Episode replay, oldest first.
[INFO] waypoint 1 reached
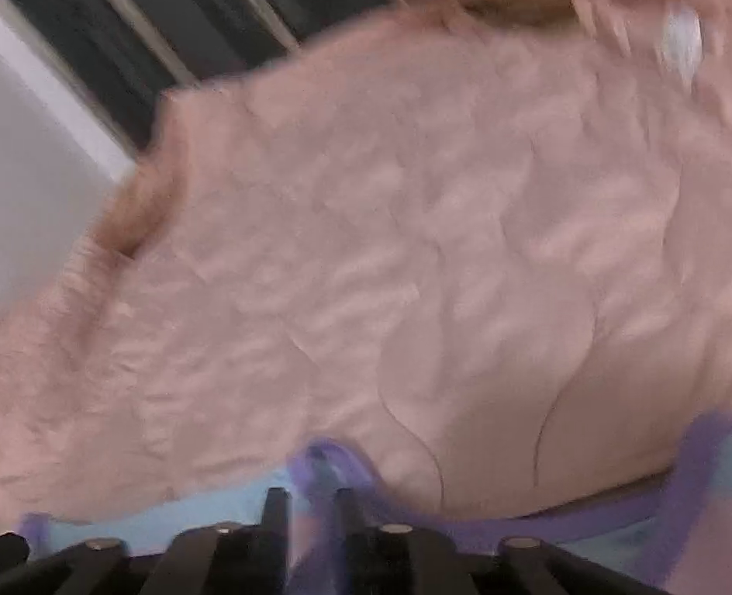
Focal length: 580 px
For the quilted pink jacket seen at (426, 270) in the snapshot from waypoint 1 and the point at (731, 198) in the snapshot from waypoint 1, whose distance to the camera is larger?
the quilted pink jacket seen at (426, 270) in the snapshot from waypoint 1

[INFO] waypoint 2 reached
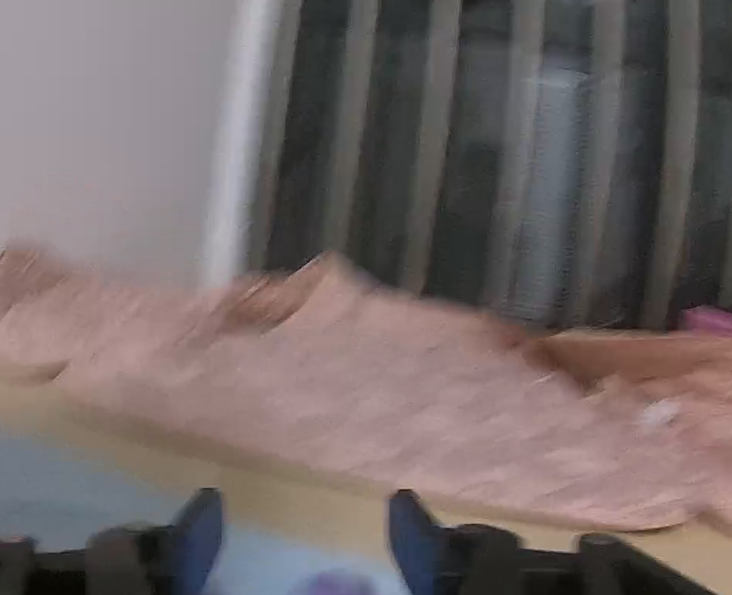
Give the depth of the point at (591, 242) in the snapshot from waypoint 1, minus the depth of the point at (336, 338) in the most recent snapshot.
-44.9cm

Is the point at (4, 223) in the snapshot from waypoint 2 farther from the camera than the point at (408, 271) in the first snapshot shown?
yes

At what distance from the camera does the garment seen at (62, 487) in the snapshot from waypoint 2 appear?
27.1cm

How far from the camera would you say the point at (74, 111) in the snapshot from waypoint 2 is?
64.8cm

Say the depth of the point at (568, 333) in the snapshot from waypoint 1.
21.6cm

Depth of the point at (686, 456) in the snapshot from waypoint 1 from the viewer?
13.2cm

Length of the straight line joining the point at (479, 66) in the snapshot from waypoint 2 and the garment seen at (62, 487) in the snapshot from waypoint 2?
91.1cm

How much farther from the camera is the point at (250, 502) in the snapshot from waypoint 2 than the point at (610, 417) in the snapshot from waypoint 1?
11.8cm

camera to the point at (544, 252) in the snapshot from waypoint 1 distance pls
26.0cm

